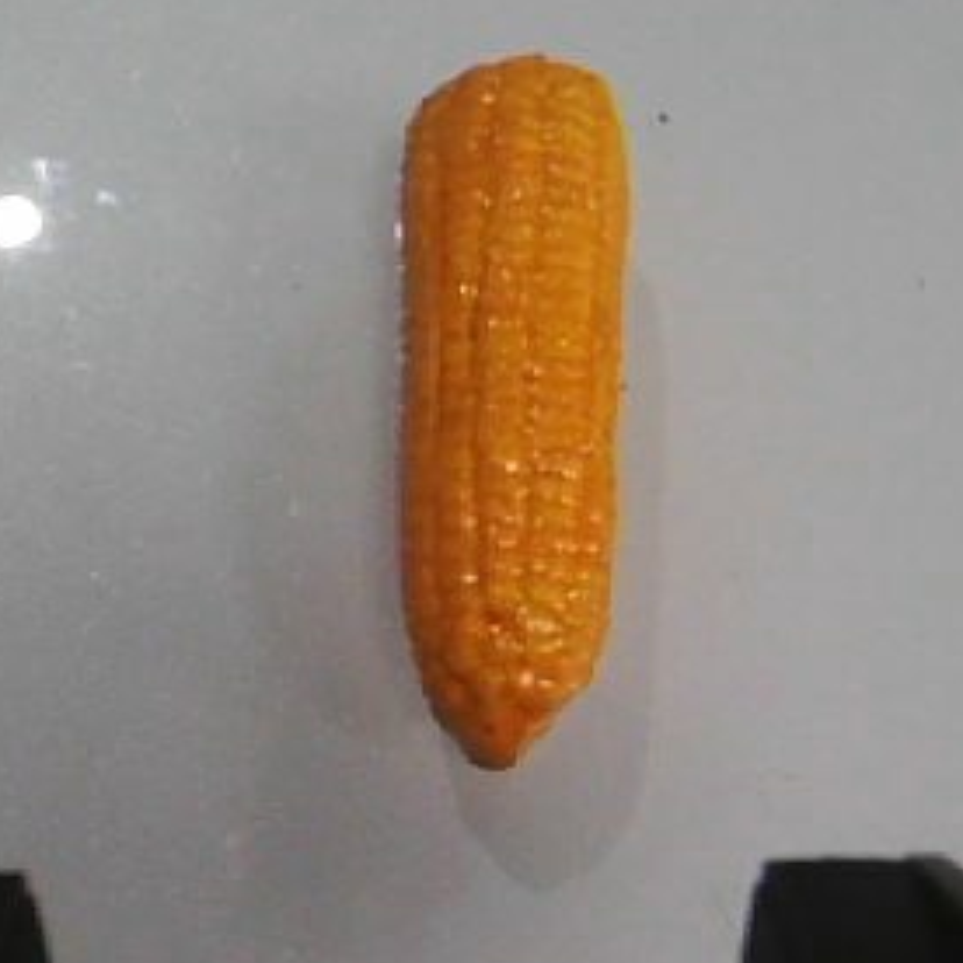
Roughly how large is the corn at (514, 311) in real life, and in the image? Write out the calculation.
Real size ≈ 13.1 cm
Edge pixels: (514, 57), (514, 762)
Size in pixels = 762 - 57 = 705 px
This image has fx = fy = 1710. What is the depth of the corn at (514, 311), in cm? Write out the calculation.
Depth = focal length * real size / size in pixels = 1710 * 13.1 / 705 = 31.8 cm
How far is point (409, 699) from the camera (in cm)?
32.2
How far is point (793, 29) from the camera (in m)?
0.376
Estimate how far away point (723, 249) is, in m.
0.356
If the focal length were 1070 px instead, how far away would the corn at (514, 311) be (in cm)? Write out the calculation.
Depth = focal length * real size / size in pixels = 1070 * 13.1 / 705 = 19.9 cm
